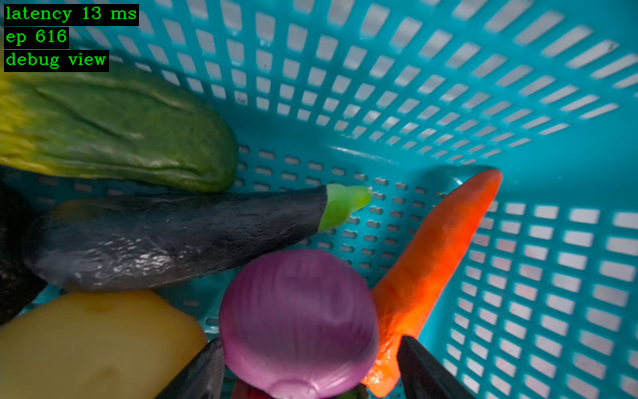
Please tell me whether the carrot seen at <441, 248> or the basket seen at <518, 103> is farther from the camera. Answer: the carrot
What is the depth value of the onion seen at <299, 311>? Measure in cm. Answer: 8.4 centimetres
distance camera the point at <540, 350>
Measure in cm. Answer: 11.4 centimetres
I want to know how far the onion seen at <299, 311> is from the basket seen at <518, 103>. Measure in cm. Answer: 11.3 centimetres
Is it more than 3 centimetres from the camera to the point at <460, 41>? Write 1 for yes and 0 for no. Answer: 1
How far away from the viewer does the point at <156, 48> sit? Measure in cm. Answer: 8.6 centimetres
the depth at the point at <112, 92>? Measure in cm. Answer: 8.4 centimetres
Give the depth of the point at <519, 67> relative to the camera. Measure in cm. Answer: 7.2 centimetres
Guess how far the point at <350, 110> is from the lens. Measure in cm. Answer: 10.6 centimetres
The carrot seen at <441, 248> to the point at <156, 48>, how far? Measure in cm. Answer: 15.9 centimetres
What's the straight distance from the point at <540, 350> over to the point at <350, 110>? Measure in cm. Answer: 14.8 centimetres
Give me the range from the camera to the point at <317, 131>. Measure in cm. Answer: 12.6 centimetres
